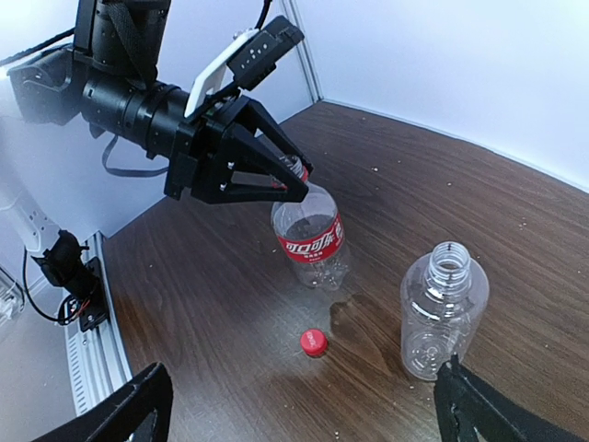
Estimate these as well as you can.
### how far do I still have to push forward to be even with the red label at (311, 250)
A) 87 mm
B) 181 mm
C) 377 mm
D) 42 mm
B) 181 mm

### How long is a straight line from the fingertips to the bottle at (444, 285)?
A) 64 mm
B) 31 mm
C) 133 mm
C) 133 mm

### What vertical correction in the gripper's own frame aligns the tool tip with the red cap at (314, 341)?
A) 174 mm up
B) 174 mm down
B) 174 mm down

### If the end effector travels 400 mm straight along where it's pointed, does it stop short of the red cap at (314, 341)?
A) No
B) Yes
A) No

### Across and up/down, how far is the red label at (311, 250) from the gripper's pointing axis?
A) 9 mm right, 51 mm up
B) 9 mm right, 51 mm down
B) 9 mm right, 51 mm down

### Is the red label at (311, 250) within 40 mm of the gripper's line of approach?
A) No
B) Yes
A) No

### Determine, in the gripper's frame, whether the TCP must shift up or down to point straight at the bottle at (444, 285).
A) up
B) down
B) down

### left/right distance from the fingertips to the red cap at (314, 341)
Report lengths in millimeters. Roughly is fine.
15 mm right

